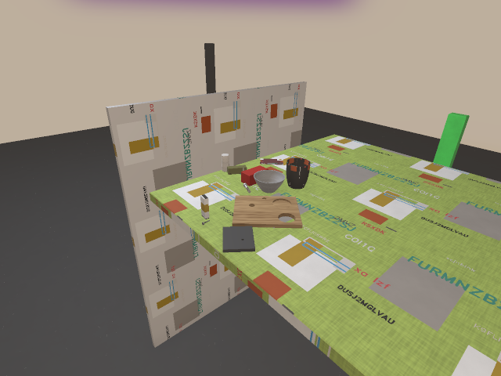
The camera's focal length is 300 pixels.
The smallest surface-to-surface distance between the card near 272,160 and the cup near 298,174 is 13.7 centimetres.
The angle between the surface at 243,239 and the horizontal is 0°.
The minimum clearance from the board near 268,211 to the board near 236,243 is 0.6 centimetres.
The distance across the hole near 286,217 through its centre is 4.5 centimetres.
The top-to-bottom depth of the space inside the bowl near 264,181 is 4.3 centimetres.
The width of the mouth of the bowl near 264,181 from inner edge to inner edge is 9.1 centimetres.
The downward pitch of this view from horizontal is 27°.
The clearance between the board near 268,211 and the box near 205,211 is 6.1 centimetres.
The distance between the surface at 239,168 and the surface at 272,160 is 17.2 centimetres.
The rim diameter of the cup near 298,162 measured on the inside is 6.9 centimetres.
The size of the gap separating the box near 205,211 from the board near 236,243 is 6.2 centimetres.
